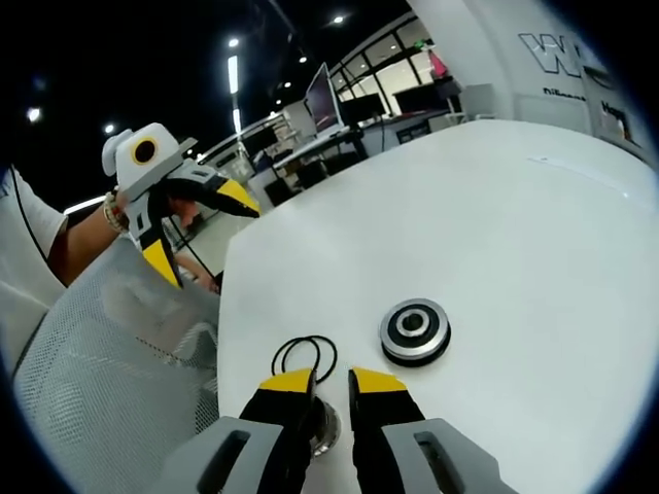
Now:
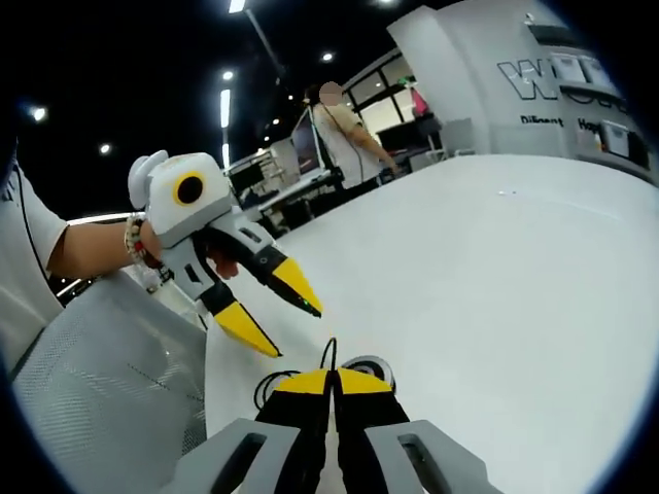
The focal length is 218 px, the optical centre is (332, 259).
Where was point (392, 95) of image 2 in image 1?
[409, 57]
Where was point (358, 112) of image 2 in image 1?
[374, 74]
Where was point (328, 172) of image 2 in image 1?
[347, 128]
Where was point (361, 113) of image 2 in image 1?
[377, 75]
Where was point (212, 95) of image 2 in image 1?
[218, 64]
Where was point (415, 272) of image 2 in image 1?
[445, 232]
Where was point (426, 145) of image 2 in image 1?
[446, 108]
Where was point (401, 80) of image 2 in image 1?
[417, 43]
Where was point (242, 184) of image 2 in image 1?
[255, 148]
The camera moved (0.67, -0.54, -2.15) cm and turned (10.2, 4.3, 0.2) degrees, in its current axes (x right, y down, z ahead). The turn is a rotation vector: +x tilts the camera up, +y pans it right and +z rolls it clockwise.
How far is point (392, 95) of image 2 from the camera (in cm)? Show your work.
Match in image 1: (409, 57)
Lens distortion: too large to triangulate
Estimated depth ≈ 270.7 cm
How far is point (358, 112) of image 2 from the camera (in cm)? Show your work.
Match in image 1: (374, 74)
Lens distortion: too large to triangulate
Estimated depth ≈ 353.0 cm
